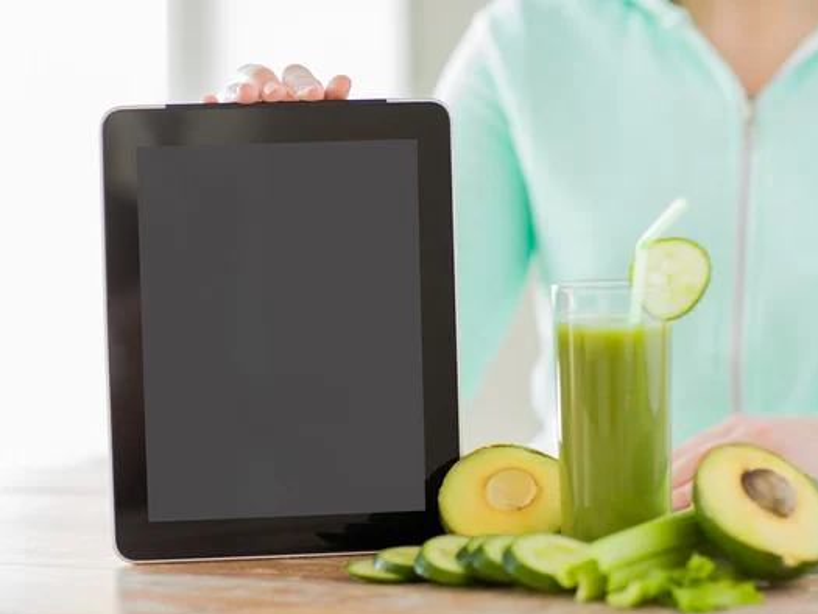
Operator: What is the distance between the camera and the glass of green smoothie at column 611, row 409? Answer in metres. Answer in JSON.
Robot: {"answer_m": 0.831}
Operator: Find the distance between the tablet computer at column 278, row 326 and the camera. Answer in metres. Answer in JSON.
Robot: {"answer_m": 0.867}
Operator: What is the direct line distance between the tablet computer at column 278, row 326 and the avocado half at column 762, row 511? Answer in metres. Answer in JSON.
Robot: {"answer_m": 0.279}
